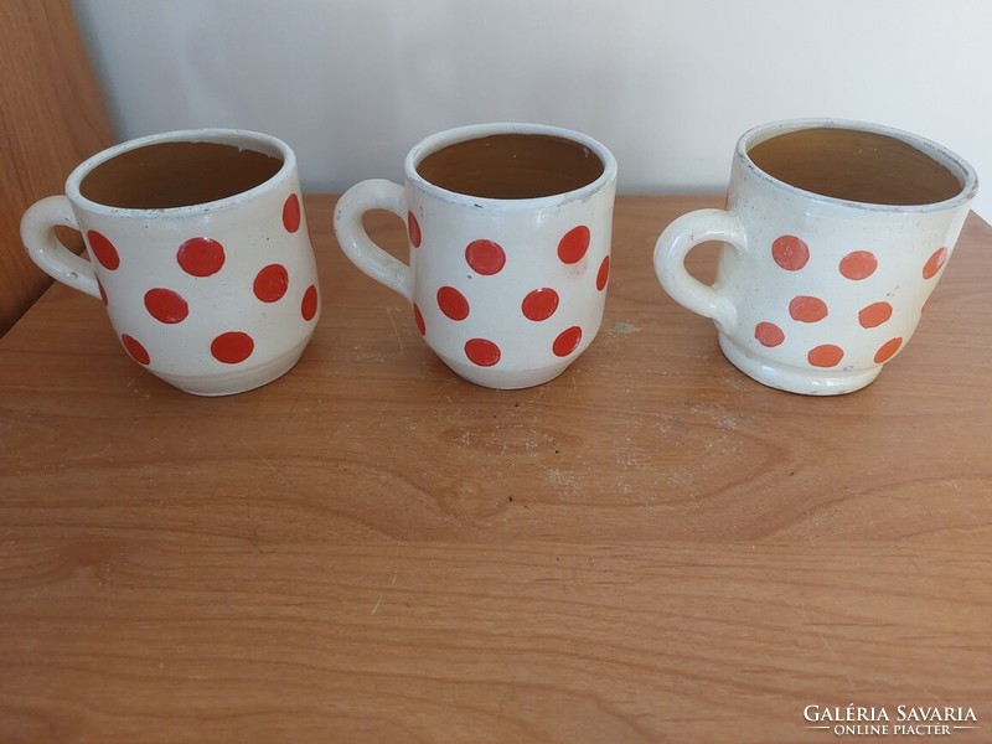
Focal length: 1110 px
### What distance separates the white ceramic mug at (x=821, y=251) from the camera? Tell me briefly.
0.381 m, roughly.

### Guess how far the mug rim at (x=871, y=128) is from the lens. Answer in a sentence.
The mug rim at (x=871, y=128) sits about 0.417 m away.

### Find the distance between the mug handle at (x=361, y=238) and the camera. Answer in a sentence.
That's 0.418 m.

### How far from the camera would you say point (x=264, y=275) is? Tell me briefly.
0.391 m or so.

### Which is nearer to the camera, would you say: point (x=422, y=94) or point (x=44, y=542)? Answer in a sentence.
It's point (x=44, y=542).

